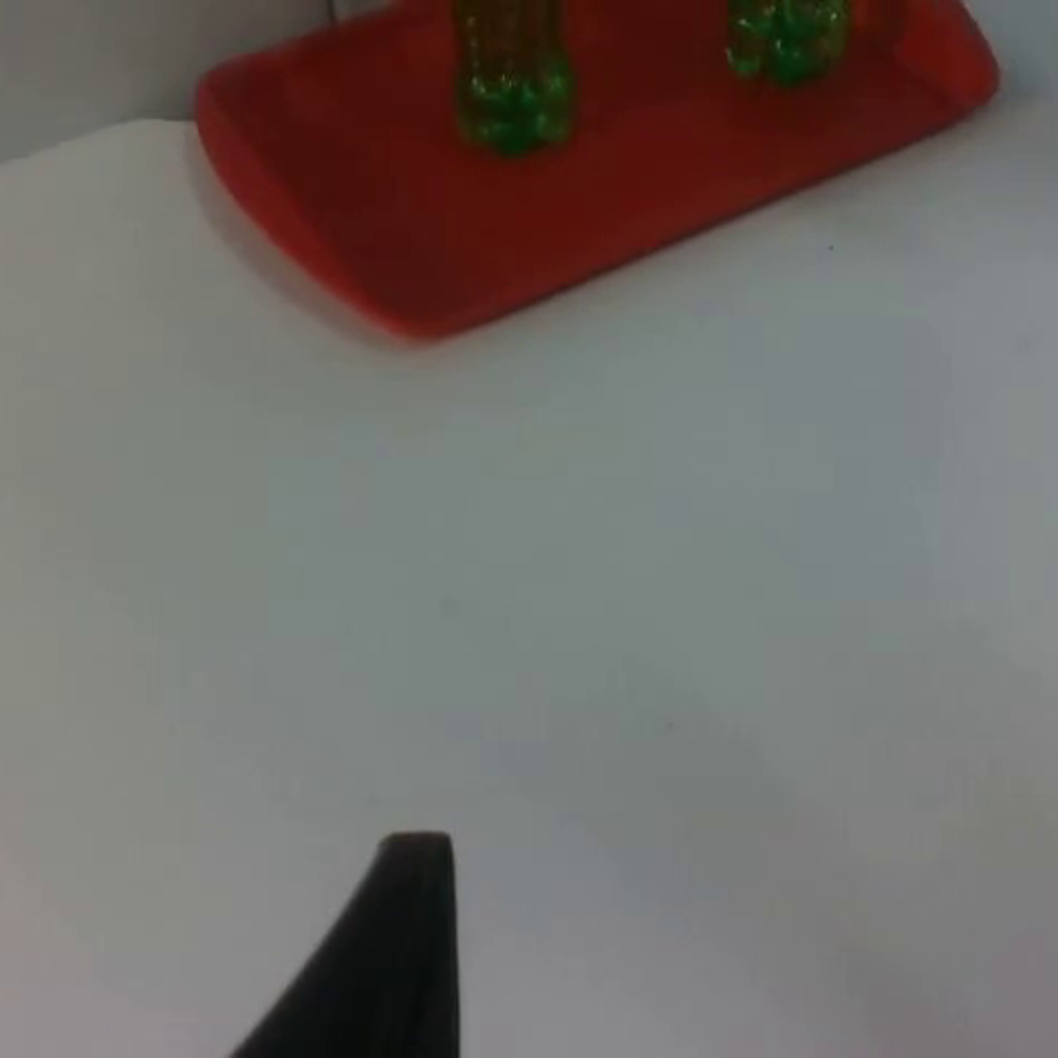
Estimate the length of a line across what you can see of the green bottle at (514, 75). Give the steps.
True size ≈ 5.7 cm
Endpoints: (458, 78), (572, 73)
Apparent size = √((572 − 458)² + (78 − 73)²) = 114 px
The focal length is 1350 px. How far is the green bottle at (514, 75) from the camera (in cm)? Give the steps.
Distance from the camera = focal length × true size ÷ apparent size = 1350 × 5.7 ÷ 114 = 67.5 cm
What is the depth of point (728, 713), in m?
0.47
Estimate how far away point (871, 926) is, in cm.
41.9
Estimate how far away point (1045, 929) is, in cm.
41.5
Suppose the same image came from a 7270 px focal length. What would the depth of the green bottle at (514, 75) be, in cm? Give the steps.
Distance from the camera = focal length × true size ÷ apparent size = 7270 × 5.7 ÷ 114 = 363.5 cm
